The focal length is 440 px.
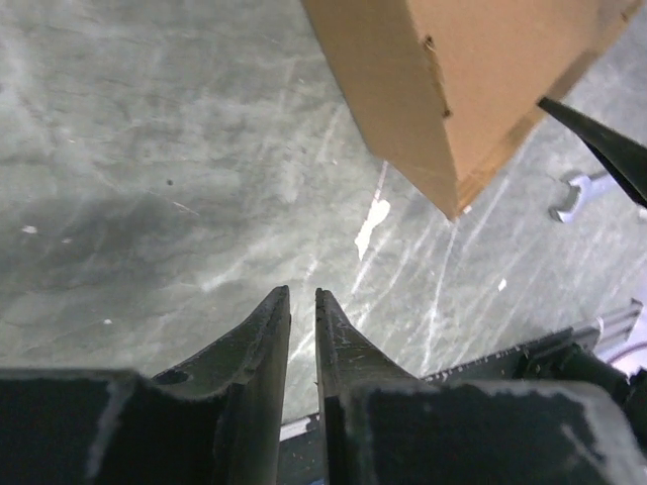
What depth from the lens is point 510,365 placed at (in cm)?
43.0

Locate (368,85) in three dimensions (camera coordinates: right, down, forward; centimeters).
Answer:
(1.7, -6.1, 16.9)

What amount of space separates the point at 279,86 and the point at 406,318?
176 millimetres

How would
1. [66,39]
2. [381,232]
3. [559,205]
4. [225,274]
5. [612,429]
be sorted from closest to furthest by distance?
[612,429], [66,39], [225,274], [381,232], [559,205]

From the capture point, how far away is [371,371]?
79mm

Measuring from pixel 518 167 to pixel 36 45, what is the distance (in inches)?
10.98

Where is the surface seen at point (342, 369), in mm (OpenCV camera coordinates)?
(3, 23, 79)

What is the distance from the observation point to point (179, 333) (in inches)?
7.23

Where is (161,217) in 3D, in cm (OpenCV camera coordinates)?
(-6.0, -0.9, 16.0)

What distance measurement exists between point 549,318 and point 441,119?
37.6 centimetres

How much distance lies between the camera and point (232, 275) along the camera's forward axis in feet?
0.619

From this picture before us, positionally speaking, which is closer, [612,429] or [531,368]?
[612,429]

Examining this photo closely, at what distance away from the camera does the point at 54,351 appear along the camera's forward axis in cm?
15.4

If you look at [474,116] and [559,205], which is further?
[559,205]

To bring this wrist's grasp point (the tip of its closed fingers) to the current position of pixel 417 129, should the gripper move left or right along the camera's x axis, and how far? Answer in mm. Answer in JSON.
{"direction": "right", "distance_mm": 43}

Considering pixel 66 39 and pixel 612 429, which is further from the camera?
pixel 66 39

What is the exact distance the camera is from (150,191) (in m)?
0.153

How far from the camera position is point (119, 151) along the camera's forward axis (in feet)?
0.467

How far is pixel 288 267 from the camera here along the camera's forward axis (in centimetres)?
20.7

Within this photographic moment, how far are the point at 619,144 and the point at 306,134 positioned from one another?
0.126 metres

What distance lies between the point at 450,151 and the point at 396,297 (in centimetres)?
12.7

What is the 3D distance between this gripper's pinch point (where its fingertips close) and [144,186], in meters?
0.067

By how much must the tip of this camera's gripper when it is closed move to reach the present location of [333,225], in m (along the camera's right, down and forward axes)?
(0.012, -0.027, 0.065)

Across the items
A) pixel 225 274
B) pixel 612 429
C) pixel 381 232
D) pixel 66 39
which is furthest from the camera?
pixel 381 232

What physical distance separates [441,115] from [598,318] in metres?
0.546

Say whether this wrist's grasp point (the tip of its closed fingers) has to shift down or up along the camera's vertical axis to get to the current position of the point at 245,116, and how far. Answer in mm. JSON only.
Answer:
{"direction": "up", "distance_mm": 66}

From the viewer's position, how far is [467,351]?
1.185ft
